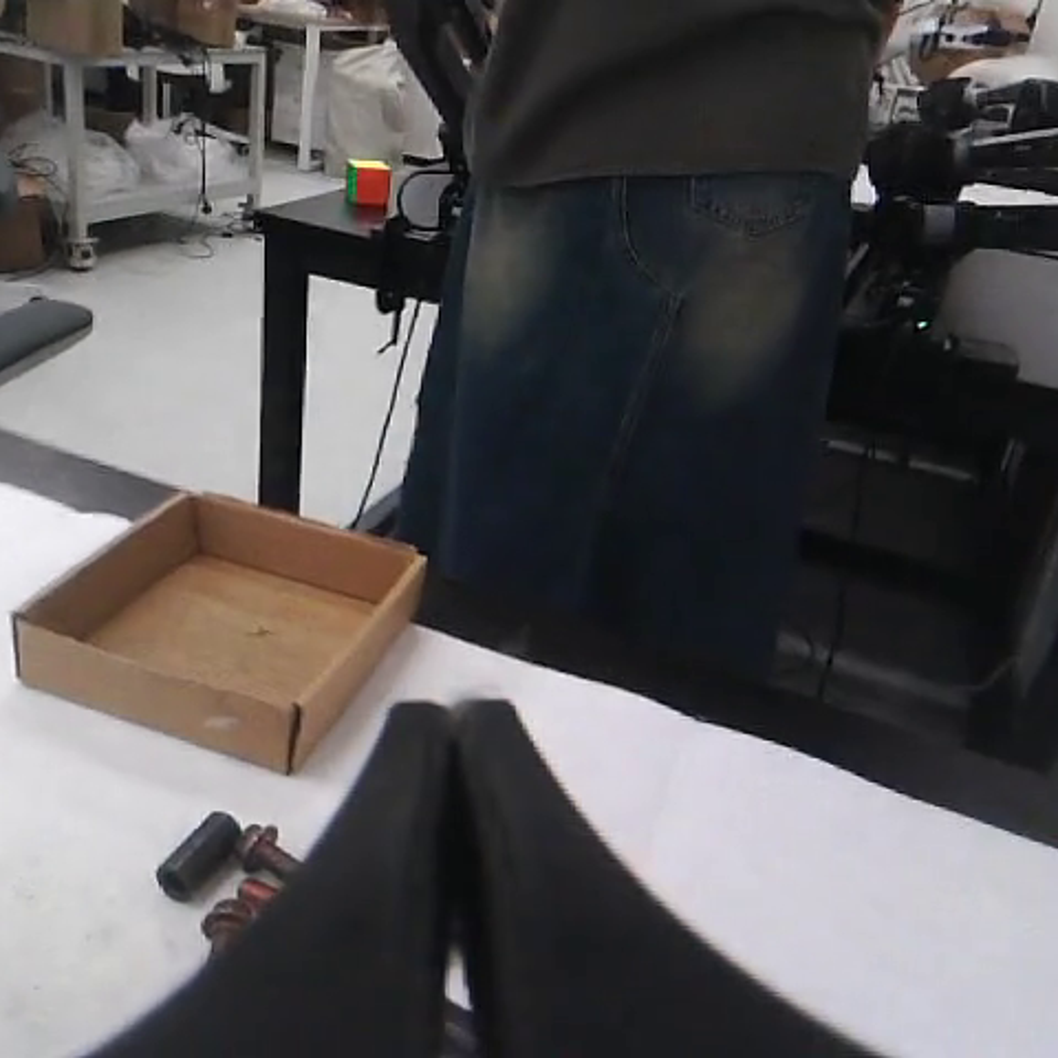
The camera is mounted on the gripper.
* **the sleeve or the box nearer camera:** sleeve
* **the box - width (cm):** 16
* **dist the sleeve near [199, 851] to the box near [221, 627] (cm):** 17
